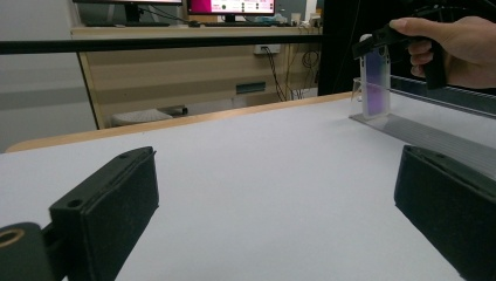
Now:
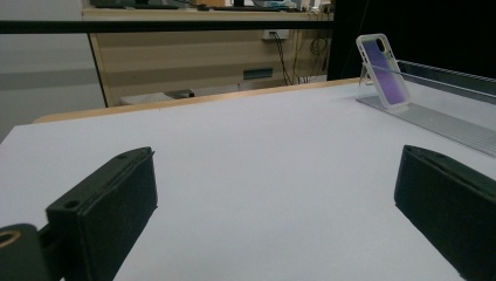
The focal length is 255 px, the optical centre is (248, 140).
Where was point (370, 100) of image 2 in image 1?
[362, 116]
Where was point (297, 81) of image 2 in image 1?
[290, 94]
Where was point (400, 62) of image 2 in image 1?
[392, 77]
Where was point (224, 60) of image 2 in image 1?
[216, 75]
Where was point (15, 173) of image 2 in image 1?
out of view
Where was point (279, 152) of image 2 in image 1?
[269, 178]
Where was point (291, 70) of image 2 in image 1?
[284, 84]
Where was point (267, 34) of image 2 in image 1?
[258, 49]
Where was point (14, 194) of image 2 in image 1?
out of view
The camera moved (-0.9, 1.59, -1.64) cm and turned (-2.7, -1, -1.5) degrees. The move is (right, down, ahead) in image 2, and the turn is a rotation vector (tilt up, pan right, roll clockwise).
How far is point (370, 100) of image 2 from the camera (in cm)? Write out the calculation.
Same point in image 1: (362, 116)
Lens distortion: small
Without the rotation = (362, 116) rotated by (2.7, 1, 1.5) degrees = (369, 107)
Disparity in y = 107 - 100 = 7 px, too small to triangulate
Depth by eye ≈ 48.5 cm
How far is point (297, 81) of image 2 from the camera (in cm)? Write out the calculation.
Same point in image 1: (290, 94)
Lens distortion: small
Without the rotation = (290, 94) rotated by (2.7, 1, 1.5) degrees = (296, 83)
Disparity in y = 83 - 81 = 2 px, too small to triangulate
Depth by eye ≈ 180.6 cm
